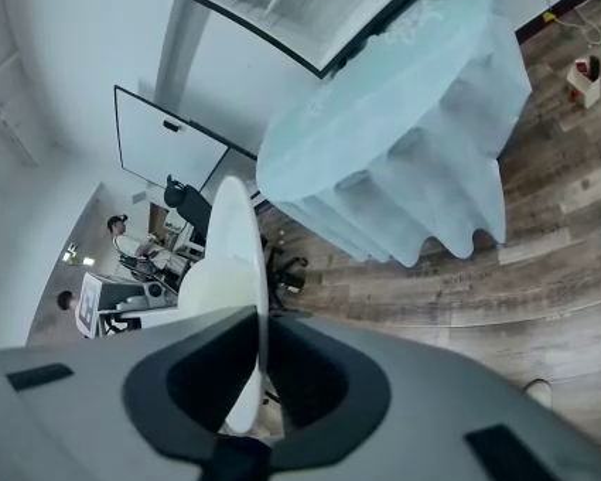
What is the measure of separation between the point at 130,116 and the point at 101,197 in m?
2.302

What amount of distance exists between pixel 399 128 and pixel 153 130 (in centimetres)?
160.9

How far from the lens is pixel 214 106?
1.268 metres

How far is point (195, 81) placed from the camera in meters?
1.059

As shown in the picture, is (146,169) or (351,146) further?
(146,169)

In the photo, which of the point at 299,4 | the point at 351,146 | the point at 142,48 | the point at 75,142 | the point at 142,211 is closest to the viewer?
the point at 351,146

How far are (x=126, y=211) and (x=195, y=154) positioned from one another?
2314 mm

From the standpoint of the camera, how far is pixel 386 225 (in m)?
0.476

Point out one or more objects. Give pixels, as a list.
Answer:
- plate [238, 253]

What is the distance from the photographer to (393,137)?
0.937ft

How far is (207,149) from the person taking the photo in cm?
130.9

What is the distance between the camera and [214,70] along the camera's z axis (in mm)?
993

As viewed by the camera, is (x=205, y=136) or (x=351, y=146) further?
(x=205, y=136)

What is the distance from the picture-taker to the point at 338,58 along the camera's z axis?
0.452 metres

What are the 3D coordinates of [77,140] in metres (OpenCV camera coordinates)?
(-2.736, -1.133, 1.561)

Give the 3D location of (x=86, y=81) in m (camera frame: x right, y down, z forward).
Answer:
(-1.673, -1.218, 0.866)

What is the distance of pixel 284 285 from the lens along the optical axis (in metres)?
1.462

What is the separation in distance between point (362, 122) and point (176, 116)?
126.5 cm
